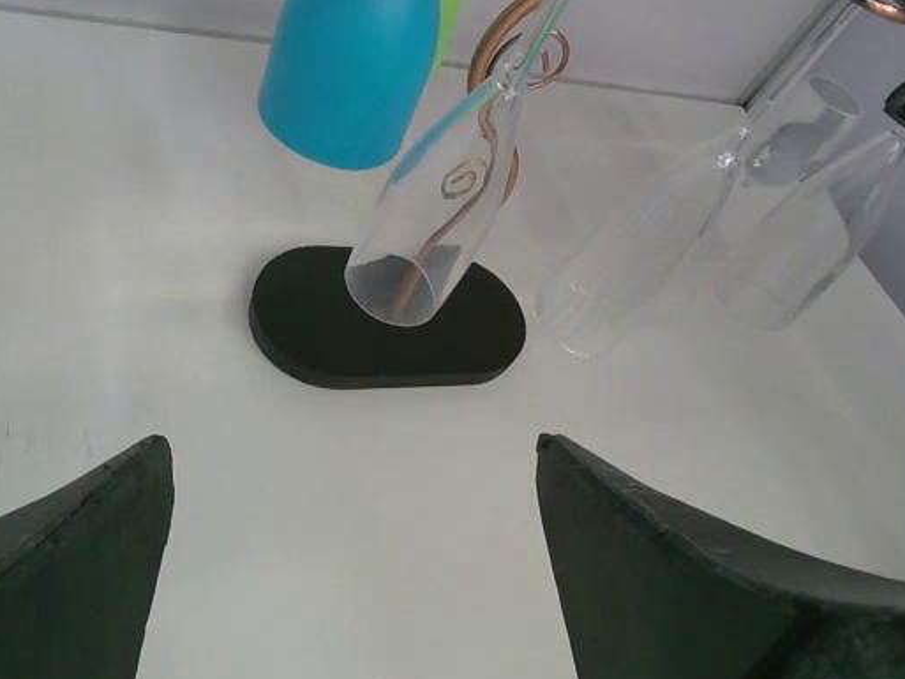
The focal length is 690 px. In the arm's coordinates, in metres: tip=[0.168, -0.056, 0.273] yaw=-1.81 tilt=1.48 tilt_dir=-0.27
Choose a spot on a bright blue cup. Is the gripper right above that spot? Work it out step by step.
Bright blue cup: pixel (360, 20)
Where the gripper would land: (219, 676)
Gap right in the picture ≈ 0.011 m
Gap up in the picture ≈ 0.223 m
Picture right, in the arm's axes = (cos(yaw), sin(yaw)) = (cos(-1.81), sin(-1.81)) = (-0.237, -0.972)
Picture up, in the arm's axes = (-sin(yaw), cos(yaw)) = (0.972, -0.237)
Move = gap right × picture right + gap up × picture up = 0.011 × (-0.237, -0.972) + 0.223 × (0.972, -0.237) = (0.214, -0.064) m
Target = tip + move = (0.168, -0.056) + (0.214, -0.064) = (0.382, -0.120) m
Distance to move = √(0.214² + (-0.064)²) = 0.223 m
Lined up (within 0.02 m)? 0.223 ≥ 0.02, so no
